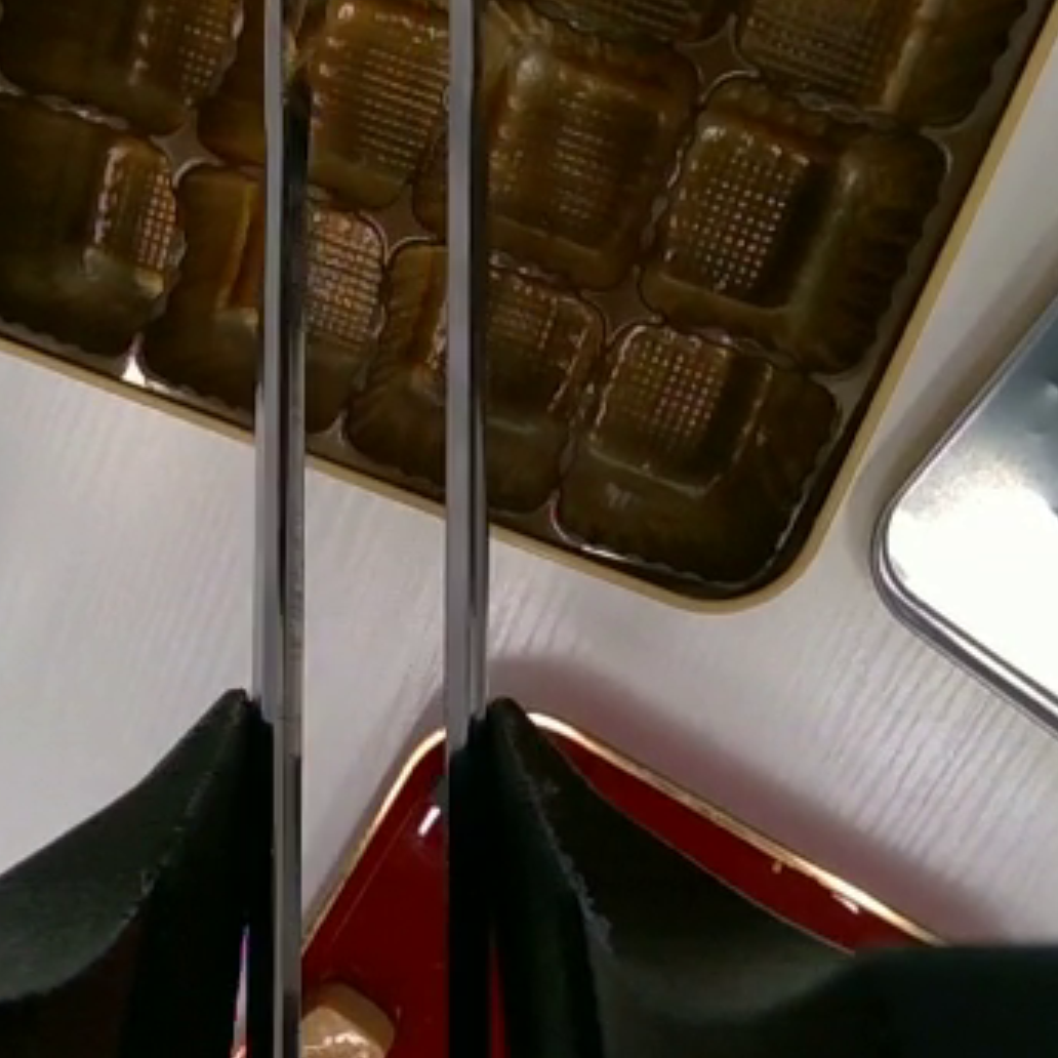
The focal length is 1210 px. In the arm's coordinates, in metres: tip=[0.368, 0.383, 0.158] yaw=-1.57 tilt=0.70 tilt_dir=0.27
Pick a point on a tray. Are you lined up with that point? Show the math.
Tray: at (761, 41)
Where the gripper would land if lowered vertically: (512, 539)
Offset right in the image ≈ 0.048 m
Offset up in the image ≈ 0.105 m
Image right, in the arm's axes = (cos(yaw), sin(yaw)) = (cos(-1.57), sin(-1.57)) = (0.001, -1.000)
Image up, in the arm's axes = (-sin(yaw), cos(yaw)) = (1.000, 0.001)
Move = offset right * image right + offset up * image up = 0.048 * (0.001, -1.000) + 0.105 * (1.000, 0.001) = (0.105, -0.048) m
Target = tip + move = (0.368, 0.383) + (0.105, -0.048) = (0.473, 0.335) m
Length of the move = sqrt(0.105^2 + (-0.048)^2) = 0.115 m
Lined up (within 0.02 m)? 0.115 >= 0.02, so no
